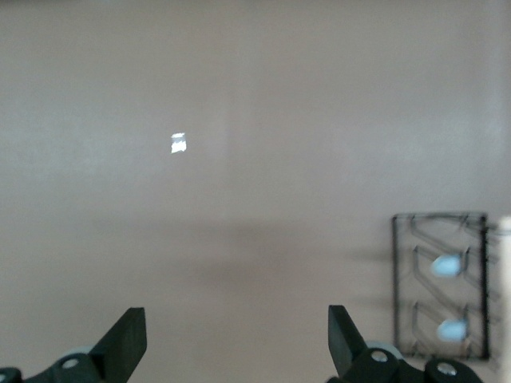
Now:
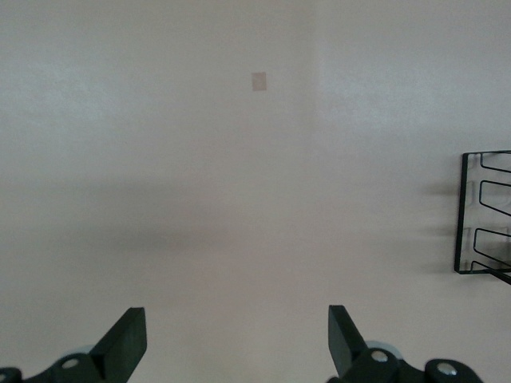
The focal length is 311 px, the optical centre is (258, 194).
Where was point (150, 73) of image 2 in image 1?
[91, 134]
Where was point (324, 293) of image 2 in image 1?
[246, 359]
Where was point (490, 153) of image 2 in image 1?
[423, 217]
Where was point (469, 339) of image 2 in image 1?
out of view
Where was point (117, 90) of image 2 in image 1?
[65, 149]
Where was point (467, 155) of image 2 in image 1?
[396, 218]
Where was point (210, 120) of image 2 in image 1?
[138, 175]
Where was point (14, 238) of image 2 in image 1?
out of view
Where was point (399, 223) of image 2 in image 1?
[325, 289]
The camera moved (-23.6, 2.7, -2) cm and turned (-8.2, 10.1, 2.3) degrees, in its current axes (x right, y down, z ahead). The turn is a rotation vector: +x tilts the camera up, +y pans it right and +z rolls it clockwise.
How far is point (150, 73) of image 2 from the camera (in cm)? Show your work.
Same point in image 1: (91, 134)
Lens distortion: small
Without the rotation = (91, 134) rotated by (8.2, -10.1, -2.3) degrees = (-1, 84)
Parallax in x = -1 − 150 = -151 px
Pixels from centre = -1 − 258 = -259 px
Depth = (focal length × move right − pixels from centre × move ahead) / parallax = (311 × (-23.6) − (-259) × (-2)) / (-151) = (-7339.6 − 518) / (-151) = -7857.6 / (-151) = 52.0 cm
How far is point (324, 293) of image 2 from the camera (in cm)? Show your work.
Same point in image 1: (246, 359)
Lens distortion: small
Without the rotation = (246, 359) rotated by (8.2, -10.1, -2.3) degrees = (198, 310)
Parallax in x = 198 − 324 = -126 px
Pixels from centre = 198 − 258 = -60 px
Depth = (focal length × move right − pixels from centre × move ahead) / parallax = (311 × (-23.6) − (-60) × (-2)) / (-126) = (-7339.6 − 120) / (-126) = -7459.6 / (-126) = 59.2 cm
